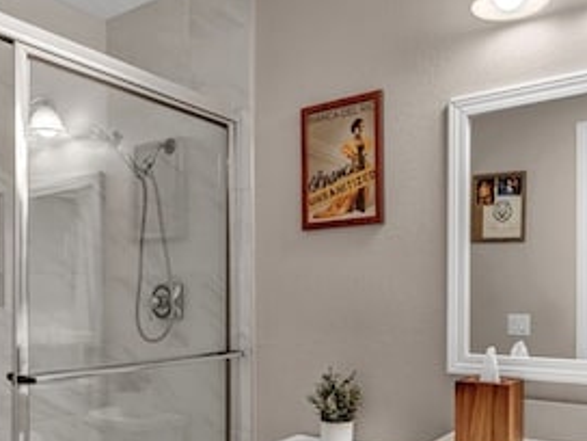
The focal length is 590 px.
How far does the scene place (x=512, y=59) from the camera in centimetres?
163

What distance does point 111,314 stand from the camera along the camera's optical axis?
192cm

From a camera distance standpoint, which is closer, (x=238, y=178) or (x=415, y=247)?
(x=415, y=247)

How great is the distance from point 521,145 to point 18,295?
138 cm

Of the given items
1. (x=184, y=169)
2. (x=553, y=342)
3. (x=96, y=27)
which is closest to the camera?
(x=553, y=342)

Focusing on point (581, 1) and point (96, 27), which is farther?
point (96, 27)

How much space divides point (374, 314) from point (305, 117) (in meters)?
0.71

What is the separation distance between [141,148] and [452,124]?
40.0 inches

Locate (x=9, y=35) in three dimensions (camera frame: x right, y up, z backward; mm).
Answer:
(-691, 443, -1653)

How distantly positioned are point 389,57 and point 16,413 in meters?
1.47

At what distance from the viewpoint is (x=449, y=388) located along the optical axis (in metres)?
1.62

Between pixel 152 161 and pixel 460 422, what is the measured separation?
131cm

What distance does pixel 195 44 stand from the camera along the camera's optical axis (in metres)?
2.45

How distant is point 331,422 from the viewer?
1.71 m

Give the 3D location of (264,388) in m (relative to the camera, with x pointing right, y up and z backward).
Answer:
(-0.10, -0.60, -2.07)

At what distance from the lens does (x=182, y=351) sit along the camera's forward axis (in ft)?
6.70

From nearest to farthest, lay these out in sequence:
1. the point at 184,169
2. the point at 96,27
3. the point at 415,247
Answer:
the point at 415,247 < the point at 184,169 < the point at 96,27

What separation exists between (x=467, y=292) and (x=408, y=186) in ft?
1.23

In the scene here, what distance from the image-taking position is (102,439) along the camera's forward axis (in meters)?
1.98

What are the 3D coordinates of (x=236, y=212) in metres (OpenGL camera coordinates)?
(-0.19, 0.01, -2.22)

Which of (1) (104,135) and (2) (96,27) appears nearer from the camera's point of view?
(1) (104,135)

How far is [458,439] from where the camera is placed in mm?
1396

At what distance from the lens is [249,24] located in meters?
2.28
